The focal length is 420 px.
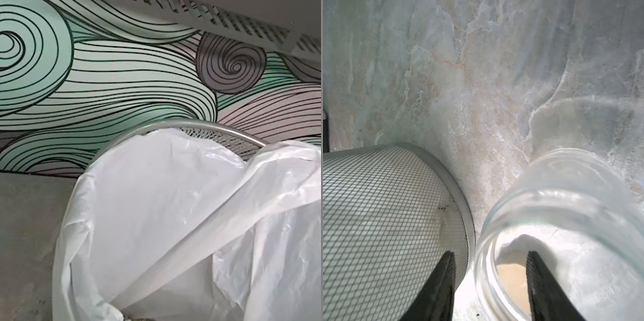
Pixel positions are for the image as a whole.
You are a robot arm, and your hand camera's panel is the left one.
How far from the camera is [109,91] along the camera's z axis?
602 mm

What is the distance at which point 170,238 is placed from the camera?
1.337 ft

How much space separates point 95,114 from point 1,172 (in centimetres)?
16.7

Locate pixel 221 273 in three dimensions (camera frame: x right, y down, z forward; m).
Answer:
(0.060, 0.103, 0.423)

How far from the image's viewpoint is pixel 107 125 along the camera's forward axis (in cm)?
64.1

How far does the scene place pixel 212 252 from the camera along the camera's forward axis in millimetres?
409

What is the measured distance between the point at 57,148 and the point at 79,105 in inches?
3.22

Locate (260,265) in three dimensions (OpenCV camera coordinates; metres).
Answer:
(0.092, 0.091, 0.399)

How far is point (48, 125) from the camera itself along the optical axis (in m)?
0.610

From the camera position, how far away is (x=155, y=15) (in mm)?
363

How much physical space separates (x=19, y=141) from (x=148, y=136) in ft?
1.141

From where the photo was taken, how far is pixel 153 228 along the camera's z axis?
15.78 inches

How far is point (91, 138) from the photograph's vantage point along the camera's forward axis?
64.9 cm

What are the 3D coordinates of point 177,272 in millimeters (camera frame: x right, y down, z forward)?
(16, 104, 430)

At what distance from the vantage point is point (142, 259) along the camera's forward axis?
1.401 feet

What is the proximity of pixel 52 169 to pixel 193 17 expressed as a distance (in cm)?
38.4
